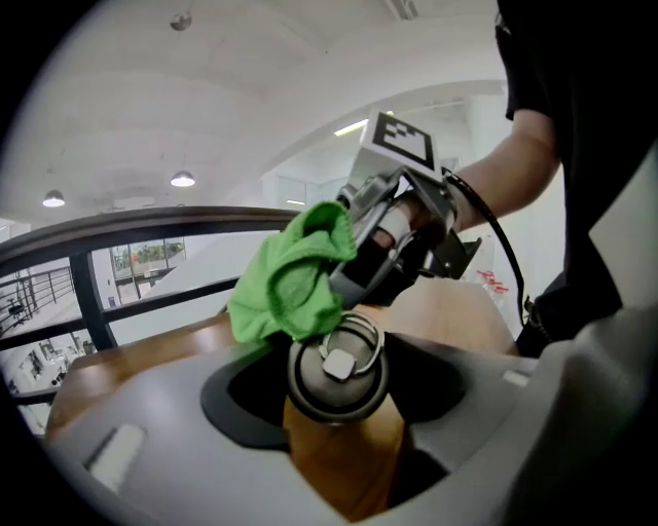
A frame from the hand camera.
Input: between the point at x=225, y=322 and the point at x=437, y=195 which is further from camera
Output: Farther: the point at x=225, y=322
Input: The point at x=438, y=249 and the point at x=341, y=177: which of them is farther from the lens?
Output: It would be the point at x=341, y=177.
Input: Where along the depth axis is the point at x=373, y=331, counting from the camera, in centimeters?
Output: Around 7.5 centimeters.
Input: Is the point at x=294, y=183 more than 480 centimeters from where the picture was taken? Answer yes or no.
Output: No
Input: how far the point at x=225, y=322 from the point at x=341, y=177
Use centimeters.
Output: The distance is about 399.6 centimeters.
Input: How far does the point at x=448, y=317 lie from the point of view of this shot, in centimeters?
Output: Looks like 27.4 centimeters.
